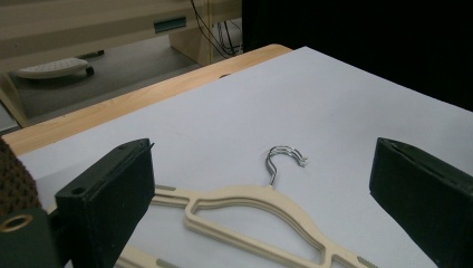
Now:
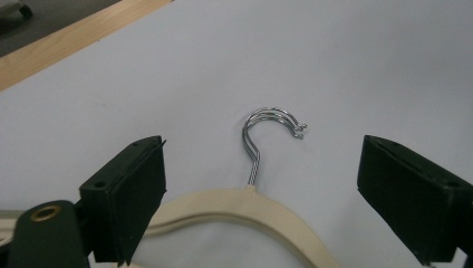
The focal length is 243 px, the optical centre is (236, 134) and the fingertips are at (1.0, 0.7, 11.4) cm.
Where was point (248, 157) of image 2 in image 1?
[268, 172]
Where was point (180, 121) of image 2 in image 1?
[225, 148]
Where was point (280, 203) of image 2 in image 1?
[288, 199]
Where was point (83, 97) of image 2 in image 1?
[164, 127]
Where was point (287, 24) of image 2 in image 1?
[300, 97]
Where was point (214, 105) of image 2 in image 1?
[248, 141]
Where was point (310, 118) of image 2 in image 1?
[312, 156]
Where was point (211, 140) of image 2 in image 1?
[245, 160]
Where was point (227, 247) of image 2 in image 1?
[252, 219]
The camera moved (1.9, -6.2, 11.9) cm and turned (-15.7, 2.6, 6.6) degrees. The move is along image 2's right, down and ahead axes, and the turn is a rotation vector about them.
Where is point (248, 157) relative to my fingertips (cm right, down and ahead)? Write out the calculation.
Match in image 1: (268, 172)
Lens distortion: small
Without the rotation = (268, 172) rotated by (15.7, -2.6, -6.6) degrees = (257, 102)
Disparity in y = 102 − 157 = -55 px
Pixels from centre = 102 − 134 = -32 px
Depth = (focal length × move down − pixels from centre × move ahead) / disparity = (243 × (-6.2) − (-32) × 11.9) / (-55) = (-1506.6 − (-380.8)) / (-55) = -1125.8 / (-55) = 20.5 cm
Right of the camera = (x − centre x) × depth / focal length = (248 − 236) × 20.5 / 243 = 1.0 cm
Down from the camera = (y − centre y) × depth / focal length = (157 − 134) × 20.5 / 243 = 1.9 cm
From the fingertips = (right, down, depth) − fingertips = (1.0, 1.9, 20.5) − (1.0, 0.7, 11.4) = (0.0, 1.2, 9.1) cm
Between the fingers? no
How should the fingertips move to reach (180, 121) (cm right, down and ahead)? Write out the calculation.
Match in image 1: (225, 148)
Lens distortion: small
Without the rotation = (225, 148) rotated by (15.7, -2.6, -6.6) degrees = (211, 83)
Disparity in y = 83 − 121 = -38 px
Pixels from centre = 83 − 134 = -51 px
Depth = (focal length × move down − pixels from centre × move ahead) / disparity = (243 × (-6.2) − (-51) × 11.9) / (-38) = (-1506.6 − (-606.9)) / (-38) = -899.7 / (-38) = 23.7 cm
Right of the camera = (x − centre x) × depth / focal length = (180 − 236) × 23.7 / 243 = -5.5 cm
Down from the camera = (y − centre y) × depth / focal length = (121 − 134) × 23.7 / 243 = -1.3 cm
From the fingertips = (right, down, depth) − fingertips = (-5.5, -1.3, 23.7) − (1.0, 0.7, 11.4) = (-6.5, -2.0, 12.3) cm
Between the fingers? no
